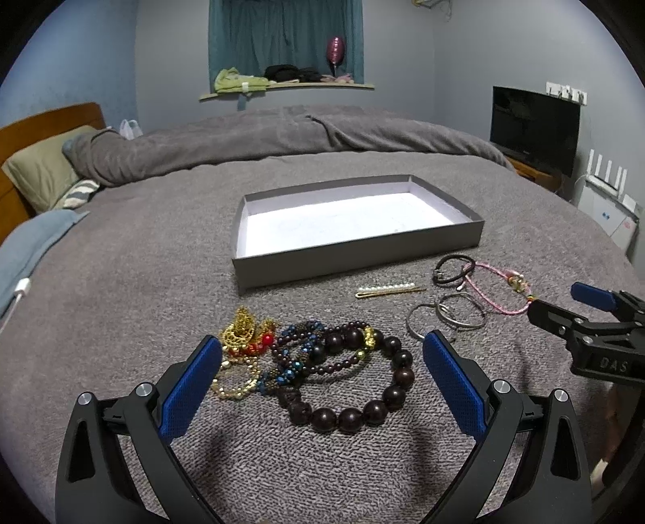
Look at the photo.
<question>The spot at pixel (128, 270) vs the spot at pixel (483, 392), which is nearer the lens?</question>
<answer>the spot at pixel (483, 392)</answer>
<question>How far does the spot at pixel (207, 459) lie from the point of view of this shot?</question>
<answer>about 0.097m</answer>
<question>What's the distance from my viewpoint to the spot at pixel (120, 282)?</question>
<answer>about 0.246m</answer>
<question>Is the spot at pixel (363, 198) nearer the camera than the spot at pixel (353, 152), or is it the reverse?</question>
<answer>the spot at pixel (363, 198)</answer>
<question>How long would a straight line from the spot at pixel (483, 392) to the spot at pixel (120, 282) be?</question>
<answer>about 0.369m</answer>
